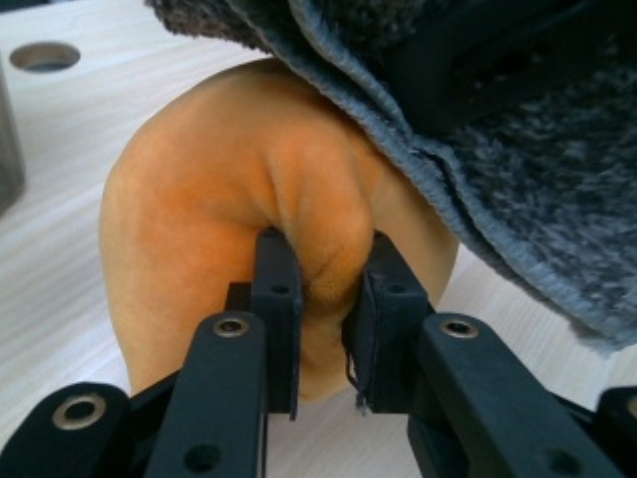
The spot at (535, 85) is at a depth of 8.7 cm.
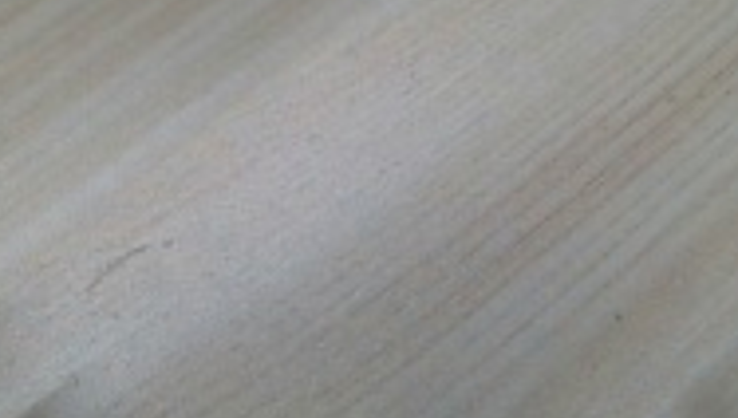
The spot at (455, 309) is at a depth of 10.9 cm.
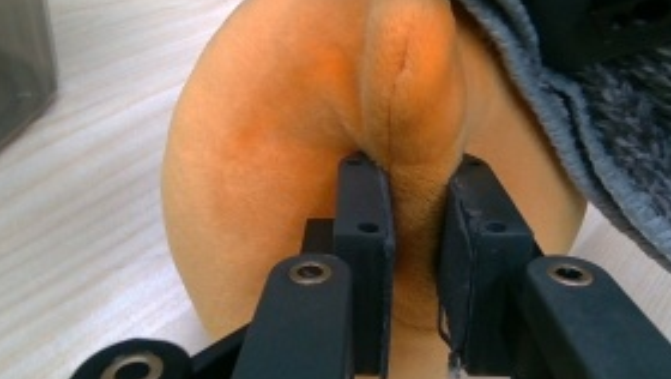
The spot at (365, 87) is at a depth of 8.9 cm.
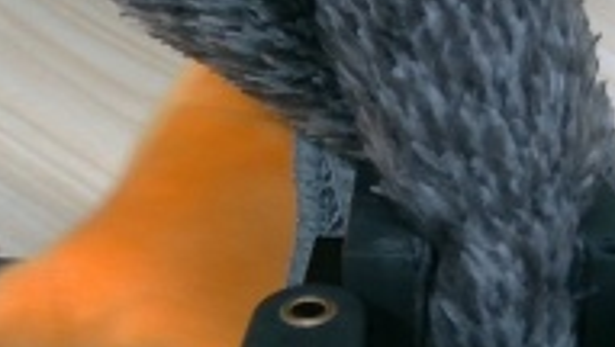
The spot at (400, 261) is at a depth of 7.3 cm.
